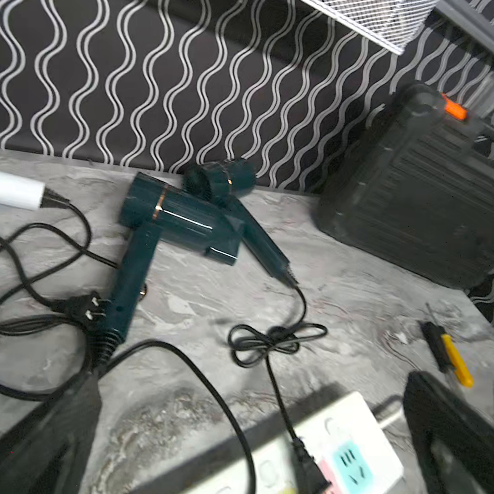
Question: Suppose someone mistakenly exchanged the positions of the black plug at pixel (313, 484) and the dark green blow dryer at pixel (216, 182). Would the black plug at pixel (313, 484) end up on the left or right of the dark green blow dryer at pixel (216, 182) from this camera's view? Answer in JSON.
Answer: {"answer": "left"}

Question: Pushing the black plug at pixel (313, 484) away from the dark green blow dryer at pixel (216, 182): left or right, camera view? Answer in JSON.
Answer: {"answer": "right"}

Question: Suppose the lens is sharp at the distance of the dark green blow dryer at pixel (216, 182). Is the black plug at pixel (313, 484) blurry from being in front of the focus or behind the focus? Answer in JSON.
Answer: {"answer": "in front of the focus"}

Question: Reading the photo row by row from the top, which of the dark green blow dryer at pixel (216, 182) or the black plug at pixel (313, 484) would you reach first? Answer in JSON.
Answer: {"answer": "the dark green blow dryer"}

